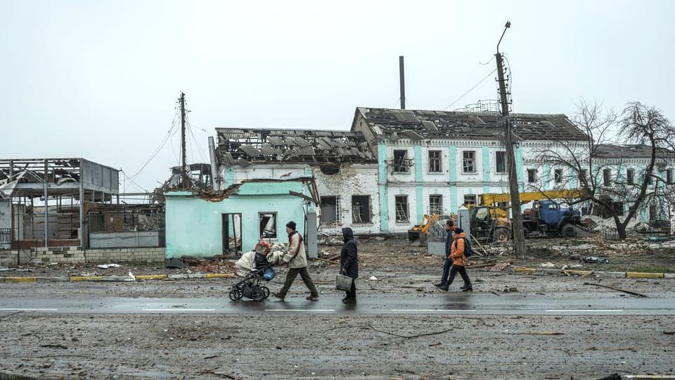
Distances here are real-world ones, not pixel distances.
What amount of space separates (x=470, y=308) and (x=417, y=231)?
79.4 feet

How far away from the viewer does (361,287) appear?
53.0 ft

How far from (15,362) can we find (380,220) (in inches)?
1389

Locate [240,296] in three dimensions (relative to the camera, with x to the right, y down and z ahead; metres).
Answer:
(-2.21, 2.41, 12.88)

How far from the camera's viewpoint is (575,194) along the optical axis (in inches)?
1373

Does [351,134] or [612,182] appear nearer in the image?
[612,182]

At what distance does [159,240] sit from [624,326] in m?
20.2

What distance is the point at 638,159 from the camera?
47531mm

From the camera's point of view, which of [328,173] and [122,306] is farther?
[328,173]

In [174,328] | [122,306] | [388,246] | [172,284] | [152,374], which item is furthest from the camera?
[388,246]

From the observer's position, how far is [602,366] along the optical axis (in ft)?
22.6

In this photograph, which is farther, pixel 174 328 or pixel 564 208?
pixel 564 208

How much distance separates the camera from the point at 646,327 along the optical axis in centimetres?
924

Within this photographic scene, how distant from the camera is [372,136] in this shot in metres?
42.8

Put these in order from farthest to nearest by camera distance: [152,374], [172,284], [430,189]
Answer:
[430,189] > [172,284] > [152,374]

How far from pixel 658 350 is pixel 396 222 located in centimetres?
3431

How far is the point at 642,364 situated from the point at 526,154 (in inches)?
1595

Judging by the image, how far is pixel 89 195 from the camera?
30.9 meters

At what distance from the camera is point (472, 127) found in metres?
46.3

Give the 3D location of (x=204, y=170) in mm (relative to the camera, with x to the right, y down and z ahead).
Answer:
(-11105, -1611, 47344)

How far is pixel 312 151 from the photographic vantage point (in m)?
41.5

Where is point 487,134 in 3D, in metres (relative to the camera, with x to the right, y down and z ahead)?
(11.96, -4.45, 45.25)

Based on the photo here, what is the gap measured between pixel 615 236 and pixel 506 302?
26374 millimetres
